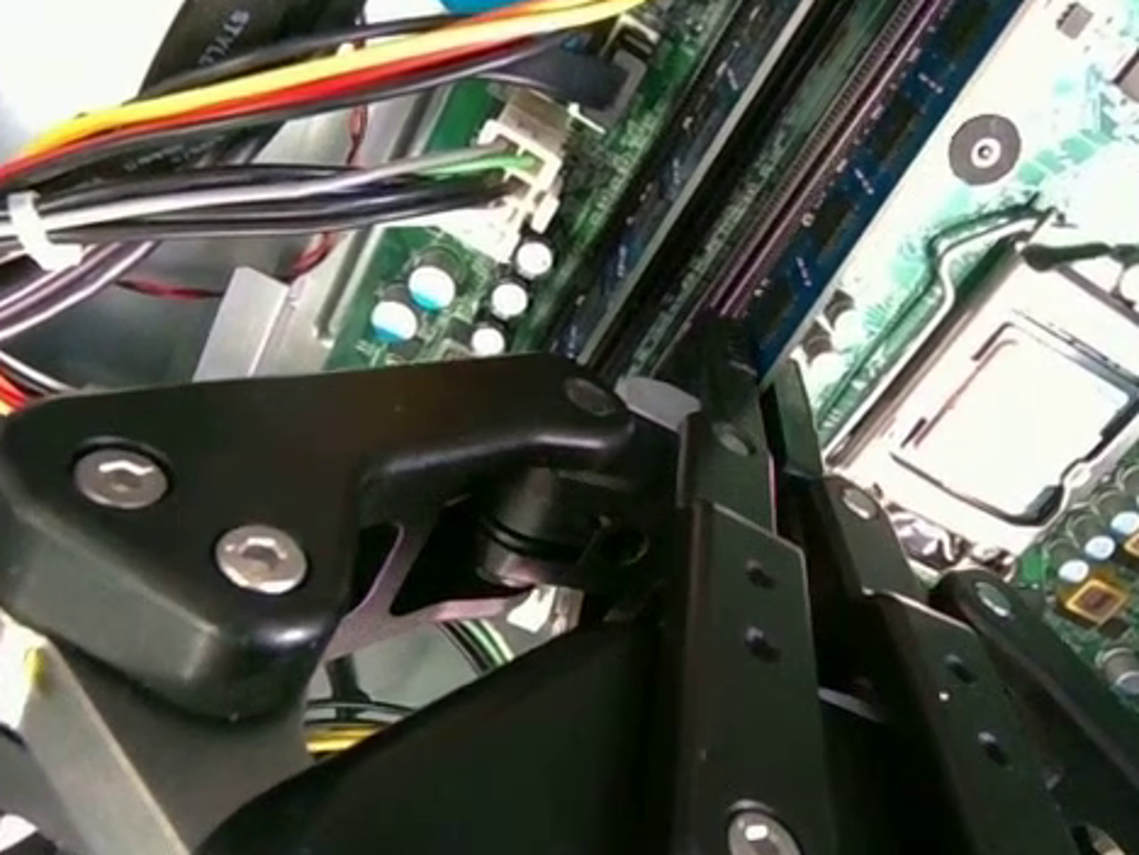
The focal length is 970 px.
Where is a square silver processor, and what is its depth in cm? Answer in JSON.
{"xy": [1020, 403], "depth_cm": 18.0}
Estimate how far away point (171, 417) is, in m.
0.08
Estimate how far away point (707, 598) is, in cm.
8.8
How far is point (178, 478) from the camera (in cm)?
7.6
